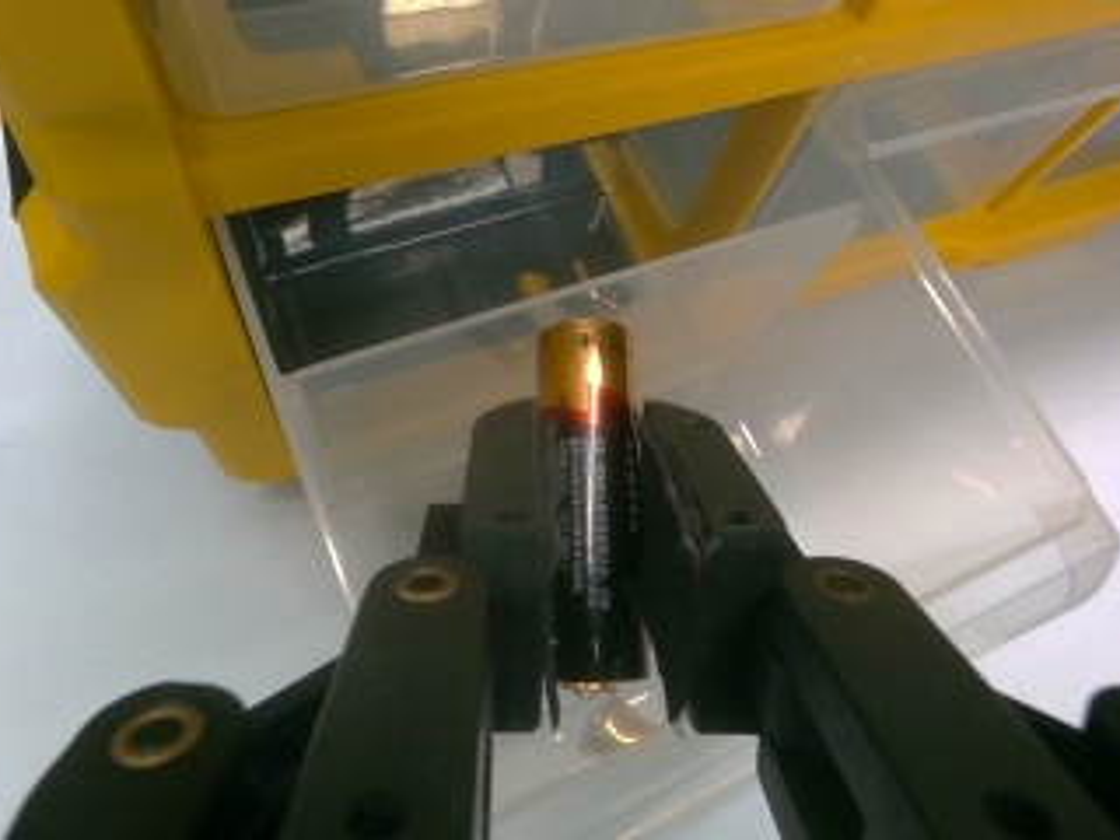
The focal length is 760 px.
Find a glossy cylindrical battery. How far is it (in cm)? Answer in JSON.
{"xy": [582, 344], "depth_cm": 10.4}
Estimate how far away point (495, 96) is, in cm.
12.0
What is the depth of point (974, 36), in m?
0.150
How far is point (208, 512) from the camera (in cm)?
20.6
